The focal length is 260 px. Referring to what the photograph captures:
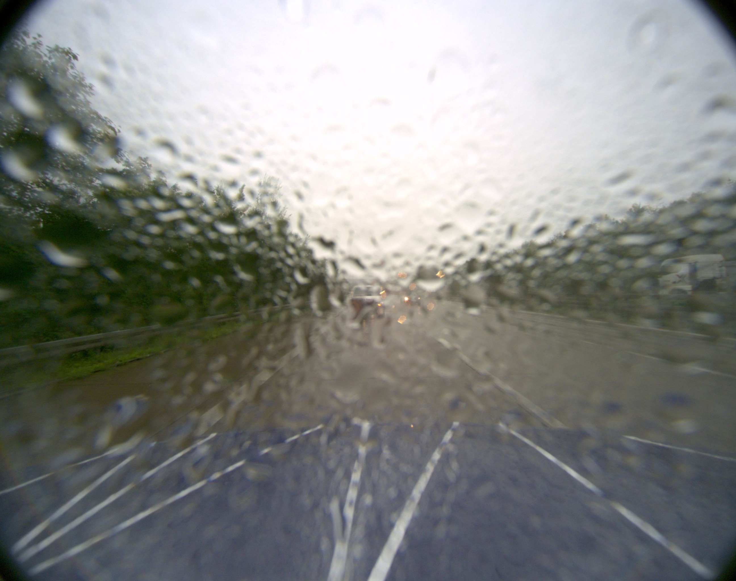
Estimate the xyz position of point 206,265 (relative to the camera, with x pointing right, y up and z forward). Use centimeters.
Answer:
(-935, 161, 1485)

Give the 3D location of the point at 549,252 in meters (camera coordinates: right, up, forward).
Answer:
(37.85, 8.71, 54.45)

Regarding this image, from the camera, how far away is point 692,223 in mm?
29034

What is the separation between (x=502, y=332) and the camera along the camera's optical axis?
882cm

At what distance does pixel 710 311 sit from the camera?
829cm

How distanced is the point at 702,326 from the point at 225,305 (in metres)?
22.4

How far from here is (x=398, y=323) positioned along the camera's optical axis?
12092 millimetres

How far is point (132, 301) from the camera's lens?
10002mm

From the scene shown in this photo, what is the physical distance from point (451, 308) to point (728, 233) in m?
32.8

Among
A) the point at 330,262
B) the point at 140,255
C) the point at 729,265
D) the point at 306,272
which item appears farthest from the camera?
the point at 330,262

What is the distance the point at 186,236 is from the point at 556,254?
62.4 metres

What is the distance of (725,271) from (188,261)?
3255 centimetres

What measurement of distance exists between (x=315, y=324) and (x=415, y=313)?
680 centimetres

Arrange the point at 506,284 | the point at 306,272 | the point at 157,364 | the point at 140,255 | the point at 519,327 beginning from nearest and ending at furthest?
the point at 157,364 → the point at 519,327 → the point at 140,255 → the point at 306,272 → the point at 506,284

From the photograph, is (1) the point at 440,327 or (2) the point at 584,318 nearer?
(1) the point at 440,327

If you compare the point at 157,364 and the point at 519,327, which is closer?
the point at 157,364

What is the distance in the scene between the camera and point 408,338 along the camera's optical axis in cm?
851

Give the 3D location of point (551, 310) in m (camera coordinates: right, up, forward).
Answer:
(10.60, -1.01, 15.09)

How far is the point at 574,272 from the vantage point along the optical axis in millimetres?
45063

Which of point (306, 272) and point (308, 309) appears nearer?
point (308, 309)

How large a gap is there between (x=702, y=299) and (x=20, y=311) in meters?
20.2

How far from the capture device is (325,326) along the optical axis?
12341 mm

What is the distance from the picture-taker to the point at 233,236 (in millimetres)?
19000
